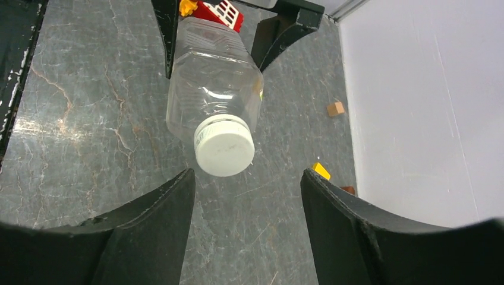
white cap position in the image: 224,153
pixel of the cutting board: Not in frame
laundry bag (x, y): Laundry bag not found
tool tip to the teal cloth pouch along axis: Not in the image
